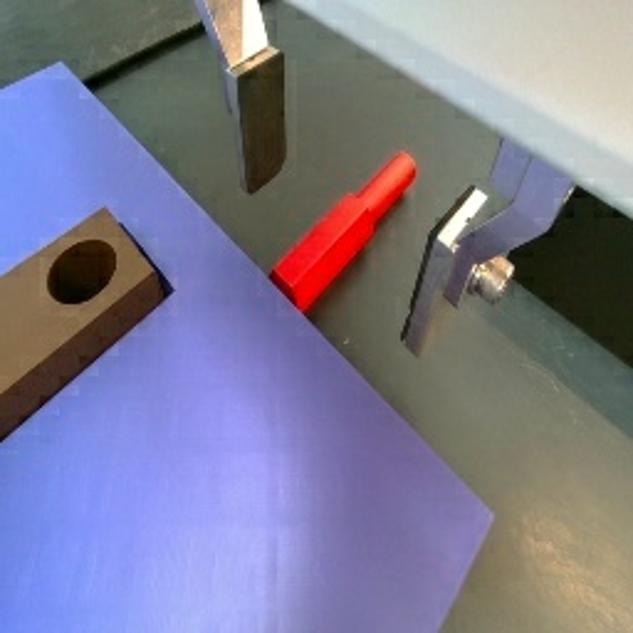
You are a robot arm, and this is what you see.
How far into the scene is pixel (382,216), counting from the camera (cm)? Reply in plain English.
Measured from the camera, pixel (382,216) is 20.9 cm away.
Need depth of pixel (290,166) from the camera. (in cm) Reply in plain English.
The distance between the lens and pixel (290,166) is 23.6 cm.
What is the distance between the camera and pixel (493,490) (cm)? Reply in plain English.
The z-distance from the camera to pixel (493,490) is 14.7 cm.
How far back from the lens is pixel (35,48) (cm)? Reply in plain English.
Relative to the camera, pixel (35,48) sits at a depth of 25.1 cm.
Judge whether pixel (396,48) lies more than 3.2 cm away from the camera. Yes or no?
Yes
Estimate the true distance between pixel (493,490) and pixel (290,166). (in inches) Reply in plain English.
The segment joining pixel (493,490) and pixel (290,166) has a length of 6.7 in.
